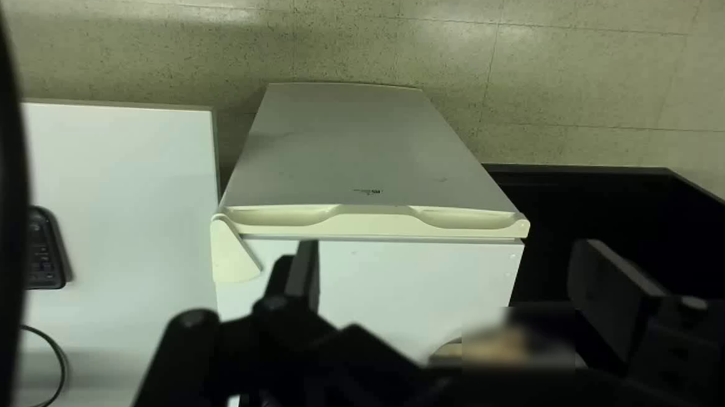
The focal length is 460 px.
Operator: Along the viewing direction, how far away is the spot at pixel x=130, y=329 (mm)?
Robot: 926 mm
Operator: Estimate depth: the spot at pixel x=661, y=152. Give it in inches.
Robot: 60 in
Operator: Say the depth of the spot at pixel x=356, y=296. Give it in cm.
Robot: 74 cm
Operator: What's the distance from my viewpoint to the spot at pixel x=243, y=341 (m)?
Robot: 0.11 m
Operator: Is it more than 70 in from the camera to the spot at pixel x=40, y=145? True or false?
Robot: false
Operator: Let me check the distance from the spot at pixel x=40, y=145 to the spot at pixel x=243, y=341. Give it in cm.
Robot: 81 cm
